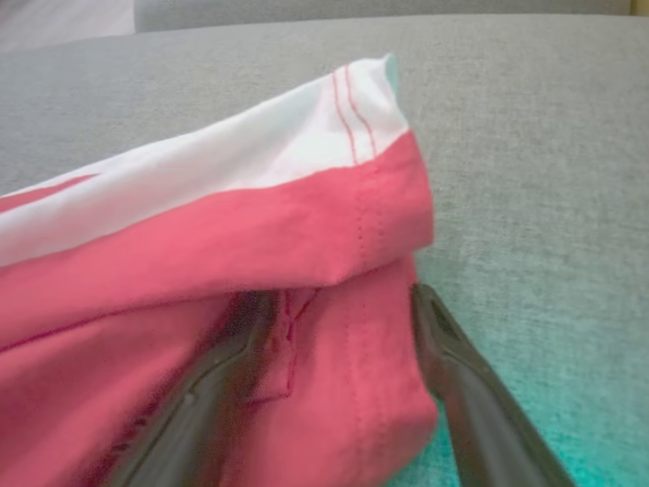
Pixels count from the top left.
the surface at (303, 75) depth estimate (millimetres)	177
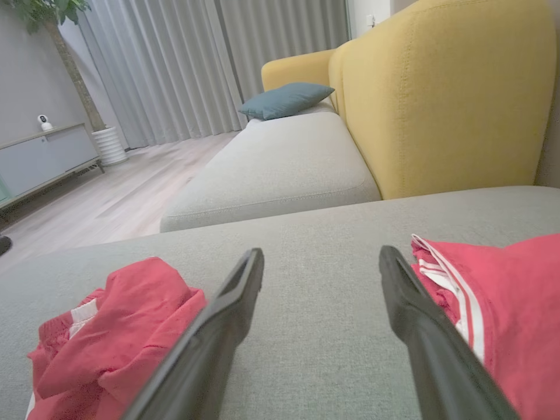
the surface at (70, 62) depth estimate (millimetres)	3140
